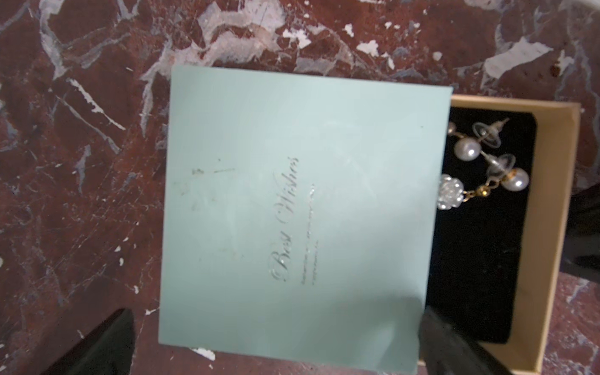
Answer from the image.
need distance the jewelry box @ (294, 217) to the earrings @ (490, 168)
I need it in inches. Close to 3.5 inches.
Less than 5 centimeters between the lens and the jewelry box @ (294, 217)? No.
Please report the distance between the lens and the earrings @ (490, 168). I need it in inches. I'd say 5.0 inches.
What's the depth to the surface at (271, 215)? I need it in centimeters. 9.8 centimeters, roughly.
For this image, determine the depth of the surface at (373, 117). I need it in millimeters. Looks like 94 millimeters.
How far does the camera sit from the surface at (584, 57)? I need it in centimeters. Around 12.7 centimeters.
